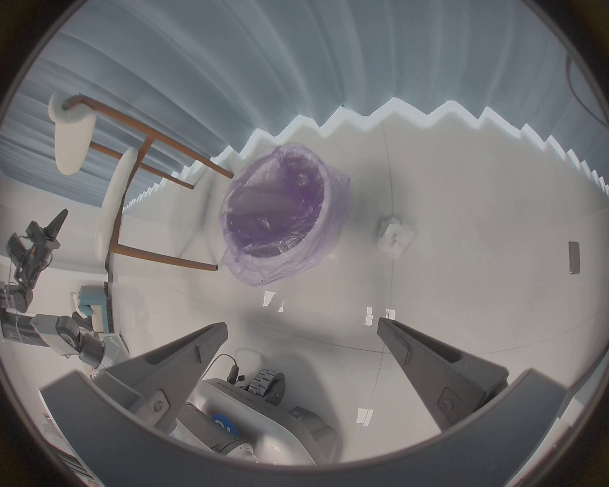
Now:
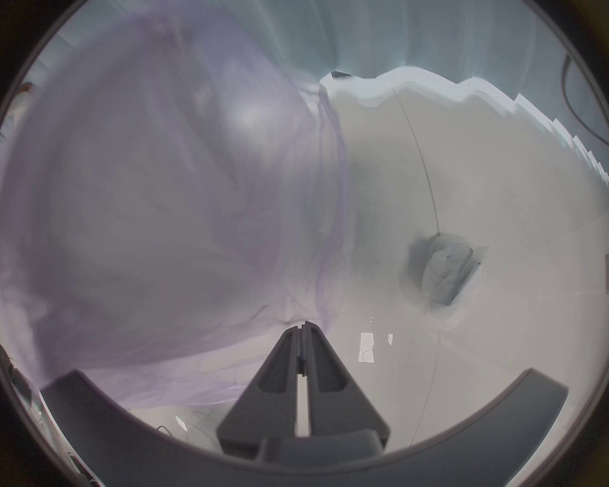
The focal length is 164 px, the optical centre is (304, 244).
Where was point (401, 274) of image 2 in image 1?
[371, 232]
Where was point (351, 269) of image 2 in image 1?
[349, 230]
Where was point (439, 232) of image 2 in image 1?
[393, 213]
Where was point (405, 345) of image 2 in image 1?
[374, 265]
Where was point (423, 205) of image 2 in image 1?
[385, 200]
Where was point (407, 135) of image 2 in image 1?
[383, 160]
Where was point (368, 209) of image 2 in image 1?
[357, 202]
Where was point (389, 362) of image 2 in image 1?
[367, 273]
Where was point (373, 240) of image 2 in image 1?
[359, 217]
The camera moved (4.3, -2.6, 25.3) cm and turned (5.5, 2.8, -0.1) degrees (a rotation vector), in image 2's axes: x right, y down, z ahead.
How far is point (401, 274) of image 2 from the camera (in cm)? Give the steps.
In image 1: (371, 232)
Lens distortion: too large to triangulate
Depth ≈ 18.5 cm
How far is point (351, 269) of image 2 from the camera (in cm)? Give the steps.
In image 1: (349, 230)
Lens distortion: small
Without the rotation = (349, 230) rotated by (-5.5, -2.8, 0.1) degrees = (340, 246)
Shift in y = 246 − 269 = -23 px
Pixels from centre = 246 − 244 = 2 px
Depth = (focal length × move down − pixels from centre × move ahead) / shift = (164 × (-2.6) − 2 × 25.3) / (-23) = (-426.4 − 50.6) / (-23) = -477 / (-23) = 20.7 cm
